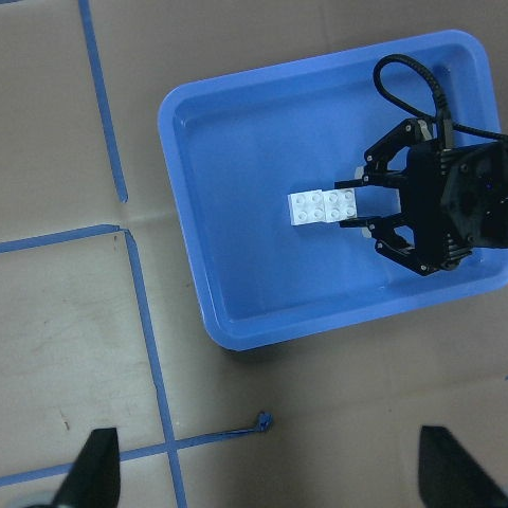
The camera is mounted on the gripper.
Question: what's the side-to-side gap from the fingers to the tray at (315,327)
Give it in m. Tell me briefly.
Answer: About 0.071 meters right.

Question: how much do we translate the arm in the plane normal to the approach direction to target the blocks
Give it in m. Answer in a sentence.
Answer: Move 0.077 meters right and 0.071 meters up.

Question: Measured only along the gripper's pointing direction, how far away from the fingertips is the blocks in m? Tell me briefly.
Answer: 0.345 meters.

